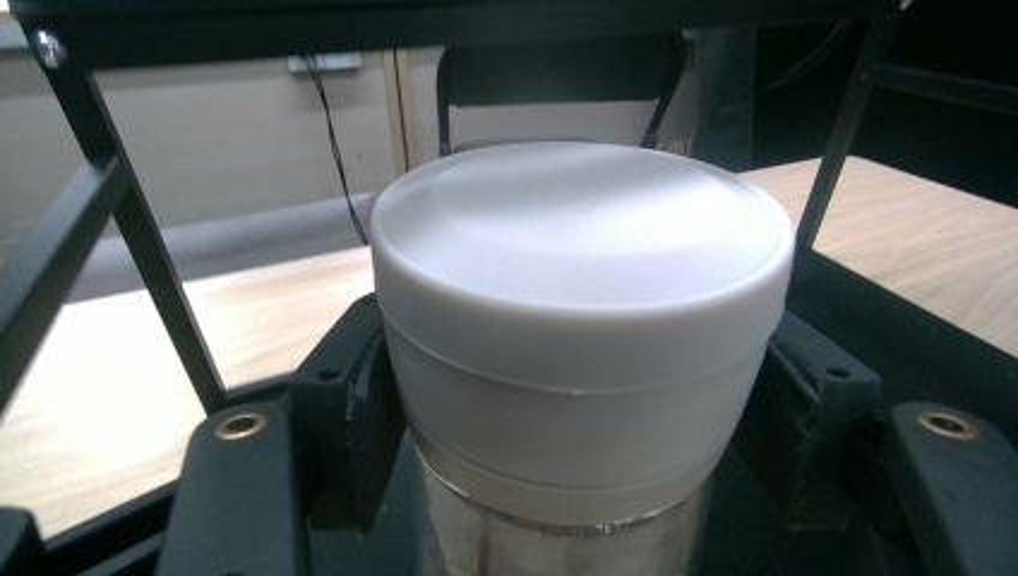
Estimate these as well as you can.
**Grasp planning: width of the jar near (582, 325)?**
roughly 5.0 centimetres

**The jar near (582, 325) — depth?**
roughly 5.5 centimetres

